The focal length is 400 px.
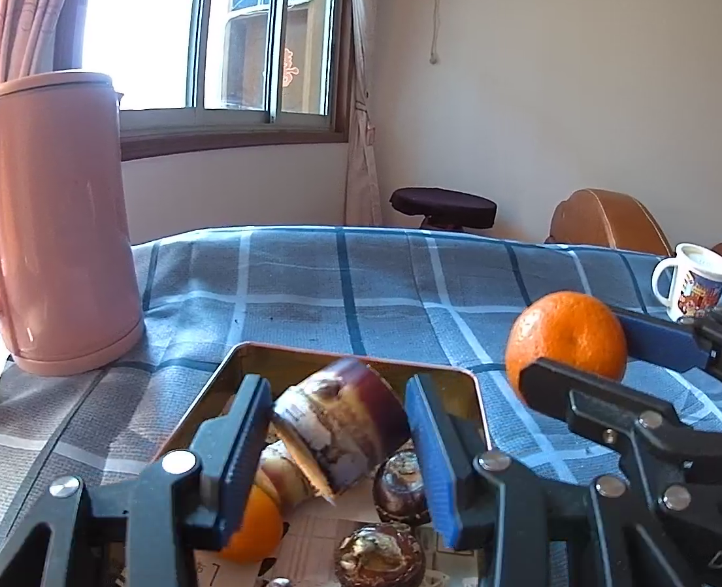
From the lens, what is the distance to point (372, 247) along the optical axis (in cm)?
43.8

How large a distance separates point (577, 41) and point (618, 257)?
2267 mm

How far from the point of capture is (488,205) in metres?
2.090

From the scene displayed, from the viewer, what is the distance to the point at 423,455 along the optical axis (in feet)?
0.314

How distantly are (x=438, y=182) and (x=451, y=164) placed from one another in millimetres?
146

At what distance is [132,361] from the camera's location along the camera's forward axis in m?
0.279

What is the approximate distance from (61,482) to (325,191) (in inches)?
89.48

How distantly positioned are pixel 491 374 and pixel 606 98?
2511 mm

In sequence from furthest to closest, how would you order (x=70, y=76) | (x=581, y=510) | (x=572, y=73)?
1. (x=572, y=73)
2. (x=70, y=76)
3. (x=581, y=510)

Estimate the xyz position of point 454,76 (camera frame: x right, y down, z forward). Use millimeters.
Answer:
(617, -1377, 2247)

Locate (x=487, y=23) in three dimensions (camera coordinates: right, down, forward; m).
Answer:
(0.833, -1.704, 2.032)

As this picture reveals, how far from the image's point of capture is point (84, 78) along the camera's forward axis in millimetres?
202

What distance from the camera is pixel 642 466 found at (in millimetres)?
74

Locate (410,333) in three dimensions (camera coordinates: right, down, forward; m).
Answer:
(0.045, 0.036, 0.364)

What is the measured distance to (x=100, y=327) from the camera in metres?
0.267

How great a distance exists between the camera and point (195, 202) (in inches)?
51.48

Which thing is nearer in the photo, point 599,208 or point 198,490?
point 198,490

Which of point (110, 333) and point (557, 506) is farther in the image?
point (110, 333)

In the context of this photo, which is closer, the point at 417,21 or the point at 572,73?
the point at 572,73

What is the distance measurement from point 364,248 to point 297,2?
2.010 m

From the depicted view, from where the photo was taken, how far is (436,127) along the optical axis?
7.905 feet

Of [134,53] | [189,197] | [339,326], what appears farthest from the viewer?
[189,197]

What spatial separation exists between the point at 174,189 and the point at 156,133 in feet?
0.668
